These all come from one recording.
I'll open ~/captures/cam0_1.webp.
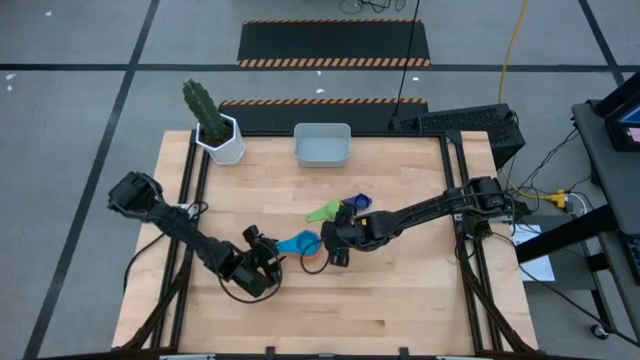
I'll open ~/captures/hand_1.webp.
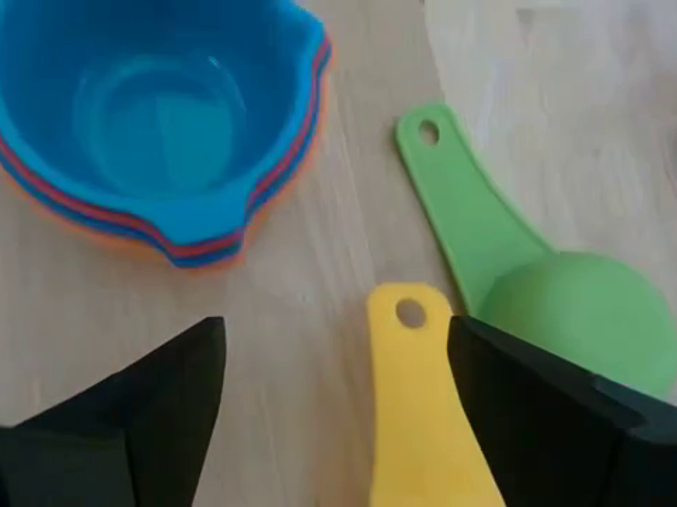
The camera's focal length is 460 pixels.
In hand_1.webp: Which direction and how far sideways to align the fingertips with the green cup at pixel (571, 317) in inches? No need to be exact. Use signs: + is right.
3

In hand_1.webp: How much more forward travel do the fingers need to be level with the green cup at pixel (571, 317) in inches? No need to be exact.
1

